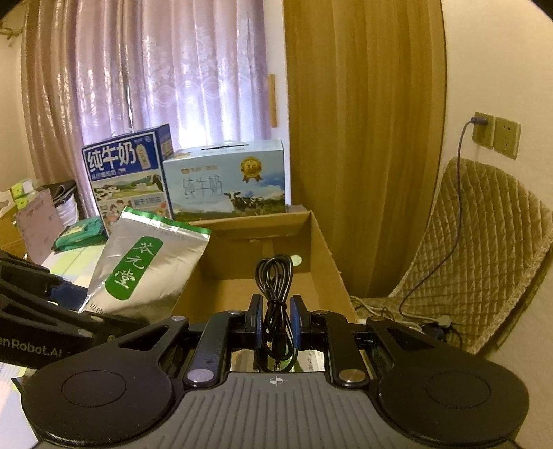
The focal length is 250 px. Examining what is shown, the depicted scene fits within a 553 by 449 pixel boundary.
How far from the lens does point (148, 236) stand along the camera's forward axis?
0.578 feet

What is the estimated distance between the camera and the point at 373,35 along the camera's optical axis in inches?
19.72

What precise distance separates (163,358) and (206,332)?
0.070 ft

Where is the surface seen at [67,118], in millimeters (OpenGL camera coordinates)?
(-1344, 779, -1143)

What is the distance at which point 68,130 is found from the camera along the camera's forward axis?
118.1cm

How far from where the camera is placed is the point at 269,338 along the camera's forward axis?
0.130 meters

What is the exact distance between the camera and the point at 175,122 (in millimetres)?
1346

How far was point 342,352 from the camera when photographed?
6.5cm

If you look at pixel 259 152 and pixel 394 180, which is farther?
pixel 394 180

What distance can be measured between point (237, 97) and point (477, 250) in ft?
4.289

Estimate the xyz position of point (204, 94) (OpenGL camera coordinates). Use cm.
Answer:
(-39.4, 80.8, -124.9)

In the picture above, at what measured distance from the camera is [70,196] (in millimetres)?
1265

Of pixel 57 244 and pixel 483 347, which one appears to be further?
pixel 57 244

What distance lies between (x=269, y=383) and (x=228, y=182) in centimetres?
53.9

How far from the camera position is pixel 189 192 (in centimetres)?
56.7

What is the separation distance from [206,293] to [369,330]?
0.405 metres

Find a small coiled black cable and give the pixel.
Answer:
(275, 276)

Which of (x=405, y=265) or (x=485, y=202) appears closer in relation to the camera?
(x=485, y=202)
